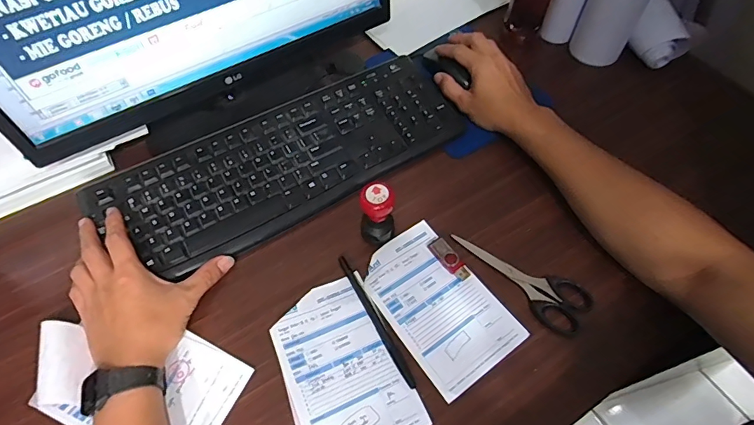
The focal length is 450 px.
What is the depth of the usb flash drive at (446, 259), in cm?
47.4
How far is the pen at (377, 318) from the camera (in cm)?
44.3
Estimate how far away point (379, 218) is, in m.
0.445
